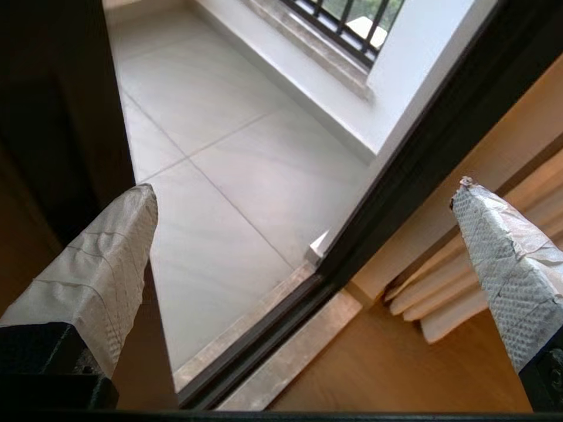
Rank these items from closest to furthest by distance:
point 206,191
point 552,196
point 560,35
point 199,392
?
point 560,35 < point 552,196 < point 199,392 < point 206,191

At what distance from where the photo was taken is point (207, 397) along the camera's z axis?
3.320 feet

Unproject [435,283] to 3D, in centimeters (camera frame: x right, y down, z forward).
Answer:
(41.4, 19.8, 102.8)

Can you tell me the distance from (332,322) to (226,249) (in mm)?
416

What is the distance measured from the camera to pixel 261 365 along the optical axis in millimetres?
1073

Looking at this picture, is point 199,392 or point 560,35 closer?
point 560,35

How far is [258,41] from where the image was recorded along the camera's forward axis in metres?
1.684

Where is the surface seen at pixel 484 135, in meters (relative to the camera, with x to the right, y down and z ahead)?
(0.360, -0.133, 0.680)

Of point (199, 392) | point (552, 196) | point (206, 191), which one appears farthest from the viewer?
point (206, 191)

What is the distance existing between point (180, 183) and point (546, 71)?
1098mm

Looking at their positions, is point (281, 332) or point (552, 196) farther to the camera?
point (281, 332)

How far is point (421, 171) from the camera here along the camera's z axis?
81.0 centimetres

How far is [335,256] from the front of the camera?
1155 mm

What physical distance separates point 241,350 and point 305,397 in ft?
0.719

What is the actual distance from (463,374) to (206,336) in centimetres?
80.9

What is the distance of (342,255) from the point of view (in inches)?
44.60

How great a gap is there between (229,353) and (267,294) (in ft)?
0.733

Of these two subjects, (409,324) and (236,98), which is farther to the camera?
(236,98)

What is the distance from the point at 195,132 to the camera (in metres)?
1.501

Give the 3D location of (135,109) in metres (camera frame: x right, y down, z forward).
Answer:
(-0.577, -0.397, 1.484)

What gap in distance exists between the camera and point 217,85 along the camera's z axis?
166.4 centimetres

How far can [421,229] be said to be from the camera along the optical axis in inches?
36.35

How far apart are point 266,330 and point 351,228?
40.0 cm
